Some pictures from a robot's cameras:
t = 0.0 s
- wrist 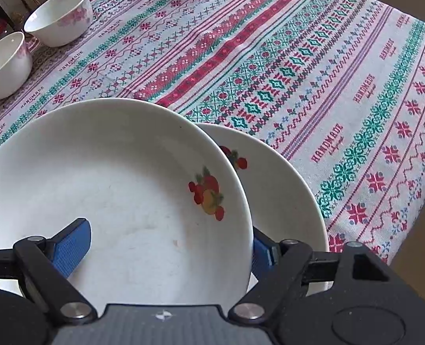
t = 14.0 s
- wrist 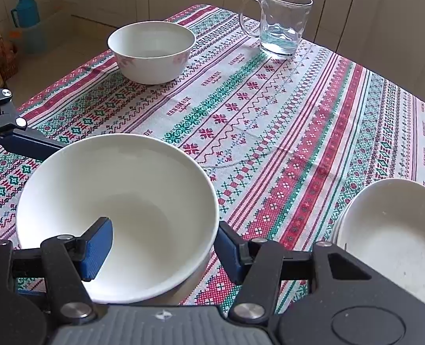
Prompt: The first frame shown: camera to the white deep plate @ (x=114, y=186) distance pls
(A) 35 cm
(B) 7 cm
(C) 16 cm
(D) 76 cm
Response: (C)

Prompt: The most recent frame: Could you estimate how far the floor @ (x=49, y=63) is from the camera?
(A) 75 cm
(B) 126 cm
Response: (B)

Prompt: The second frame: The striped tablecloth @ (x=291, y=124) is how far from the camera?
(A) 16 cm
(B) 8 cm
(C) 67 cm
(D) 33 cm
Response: (D)

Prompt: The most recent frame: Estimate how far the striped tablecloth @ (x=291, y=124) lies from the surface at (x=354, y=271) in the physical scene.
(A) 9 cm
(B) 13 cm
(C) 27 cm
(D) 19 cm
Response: (C)

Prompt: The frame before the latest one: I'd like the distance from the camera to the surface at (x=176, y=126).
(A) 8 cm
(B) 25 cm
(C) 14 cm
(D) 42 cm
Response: (C)

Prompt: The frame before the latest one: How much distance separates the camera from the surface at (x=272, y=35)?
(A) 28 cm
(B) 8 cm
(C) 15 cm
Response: (A)

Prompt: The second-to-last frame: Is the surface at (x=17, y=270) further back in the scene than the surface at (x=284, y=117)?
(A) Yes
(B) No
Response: (B)

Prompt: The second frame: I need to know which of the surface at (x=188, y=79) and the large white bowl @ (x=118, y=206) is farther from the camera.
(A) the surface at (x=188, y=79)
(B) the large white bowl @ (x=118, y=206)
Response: (A)

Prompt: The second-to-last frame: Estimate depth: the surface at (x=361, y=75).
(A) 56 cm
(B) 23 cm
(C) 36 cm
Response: (B)

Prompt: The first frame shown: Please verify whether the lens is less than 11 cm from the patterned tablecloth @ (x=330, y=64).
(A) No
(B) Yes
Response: (A)

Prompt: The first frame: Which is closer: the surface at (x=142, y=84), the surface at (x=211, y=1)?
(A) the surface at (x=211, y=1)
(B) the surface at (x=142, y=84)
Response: (B)

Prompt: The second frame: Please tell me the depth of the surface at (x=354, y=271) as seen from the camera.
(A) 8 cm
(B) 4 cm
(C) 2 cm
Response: (A)

